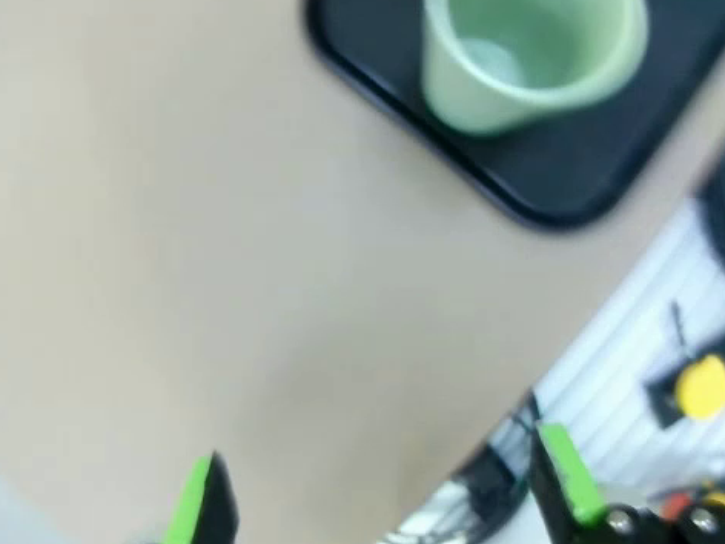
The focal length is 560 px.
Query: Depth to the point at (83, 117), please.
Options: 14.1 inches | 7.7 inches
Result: 14.1 inches
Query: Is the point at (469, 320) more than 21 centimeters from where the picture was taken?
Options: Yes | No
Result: Yes
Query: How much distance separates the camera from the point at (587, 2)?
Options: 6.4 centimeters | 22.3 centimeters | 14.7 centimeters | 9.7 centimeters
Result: 22.3 centimeters
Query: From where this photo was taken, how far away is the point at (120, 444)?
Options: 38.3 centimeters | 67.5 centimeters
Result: 38.3 centimeters
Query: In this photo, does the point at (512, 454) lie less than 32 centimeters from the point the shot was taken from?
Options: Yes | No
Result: No
